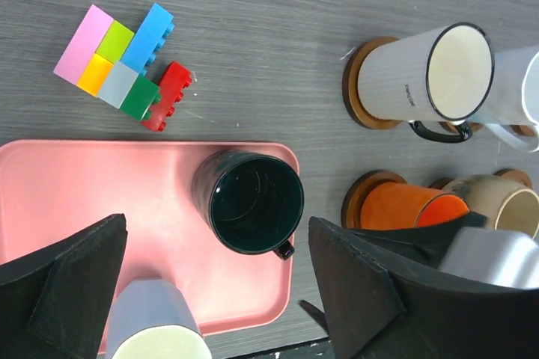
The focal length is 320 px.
1. From the wrist camera view, how far is the pink tray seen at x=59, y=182 from the fingertips?
~0.214 meters
2. How long is a straight line from the fingertips to the tan mug seen at x=495, y=196?
~0.397 meters
3. How far left or right of the fingertips is the orange cup?
right 0.201 meters
